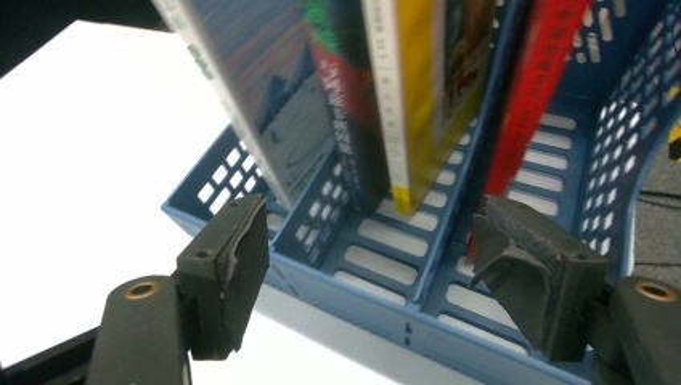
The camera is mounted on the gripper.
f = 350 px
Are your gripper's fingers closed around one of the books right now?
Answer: No, the fingers are apart and aren't holding any book.
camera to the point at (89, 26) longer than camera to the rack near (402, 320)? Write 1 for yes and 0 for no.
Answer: 1
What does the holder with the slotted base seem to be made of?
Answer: Molded plastic
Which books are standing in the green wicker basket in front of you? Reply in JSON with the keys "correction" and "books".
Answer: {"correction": "The holder is a blue slotted basket, not a green wicker one.", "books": "several upright books, including a yellow one and a bright red one"}
